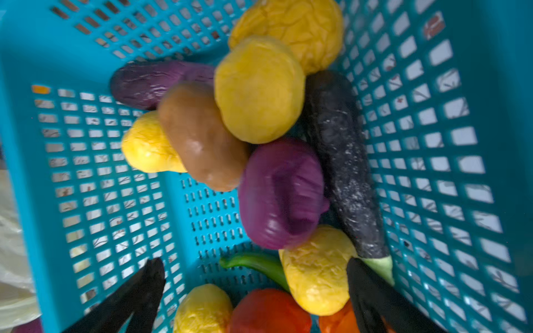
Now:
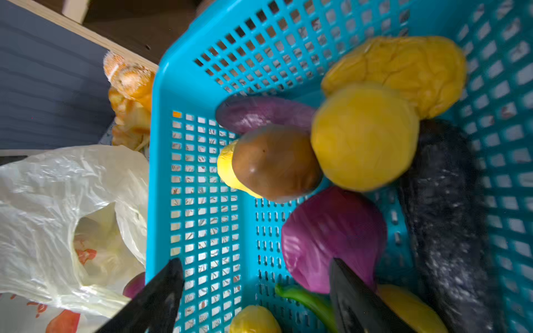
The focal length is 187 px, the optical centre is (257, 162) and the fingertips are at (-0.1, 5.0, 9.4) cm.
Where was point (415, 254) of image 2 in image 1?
[326, 187]
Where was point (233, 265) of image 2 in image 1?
[168, 256]
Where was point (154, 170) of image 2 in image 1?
[18, 169]
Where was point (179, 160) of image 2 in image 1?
[61, 151]
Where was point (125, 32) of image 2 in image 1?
out of view
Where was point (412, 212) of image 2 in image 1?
[320, 152]
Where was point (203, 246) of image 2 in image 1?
[123, 248]
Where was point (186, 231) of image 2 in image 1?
[95, 237]
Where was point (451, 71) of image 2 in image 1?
[332, 22]
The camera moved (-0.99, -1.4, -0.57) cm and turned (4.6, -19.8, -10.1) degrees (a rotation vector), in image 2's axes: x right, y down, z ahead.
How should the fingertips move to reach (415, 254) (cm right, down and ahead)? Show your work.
In image 1: (326, 187)
Lens distortion: small, but non-square pixels can throw off triangulation
Depth by eye ≈ 12.0 cm
Right of the camera ≈ 10.2 cm
Down from the camera ≈ 5.5 cm
Offset = (right, down, depth) − fingertips = (10.2, 5.5, 12.0) − (-0.1, 5.0, 9.4) = (10.3, 0.5, 2.6) cm
Between the fingers? no
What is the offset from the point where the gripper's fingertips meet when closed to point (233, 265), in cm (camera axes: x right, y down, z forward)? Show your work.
In image 1: (168, 256)
Lens distortion: small, but non-square pixels can throw off triangulation
Depth by eye ≈ 21.2 cm
Right of the camera ≈ -2.7 cm
Down from the camera ≈ 11.0 cm
Offset = (right, down, depth) − fingertips = (-2.7, 11.0, 21.2) − (-0.1, 5.0, 9.4) = (-2.6, 6.0, 11.8) cm
Between the fingers? no
